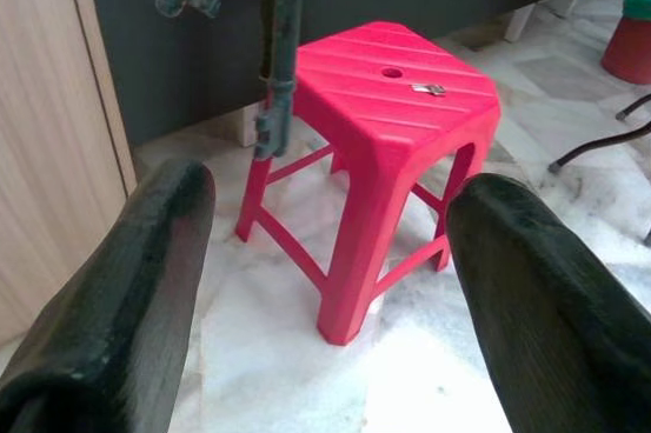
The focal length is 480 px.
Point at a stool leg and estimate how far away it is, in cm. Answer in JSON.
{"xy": [376, 204], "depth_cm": 64.5}
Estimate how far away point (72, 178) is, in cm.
60.8
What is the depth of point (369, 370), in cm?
84.5
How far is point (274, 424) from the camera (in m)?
0.769
